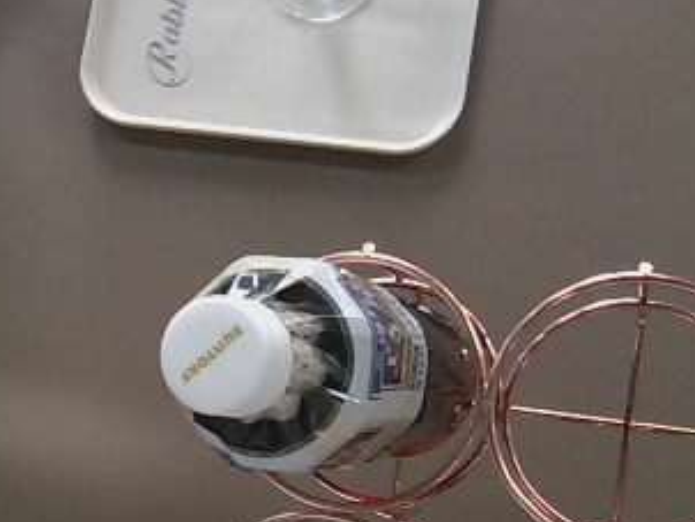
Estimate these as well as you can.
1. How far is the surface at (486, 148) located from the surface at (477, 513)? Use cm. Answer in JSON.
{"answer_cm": 20.0}
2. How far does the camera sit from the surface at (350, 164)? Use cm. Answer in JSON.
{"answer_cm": 61.4}
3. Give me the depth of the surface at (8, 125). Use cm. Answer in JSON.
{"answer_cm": 62.4}
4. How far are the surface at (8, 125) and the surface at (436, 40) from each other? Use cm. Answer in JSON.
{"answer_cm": 25.2}
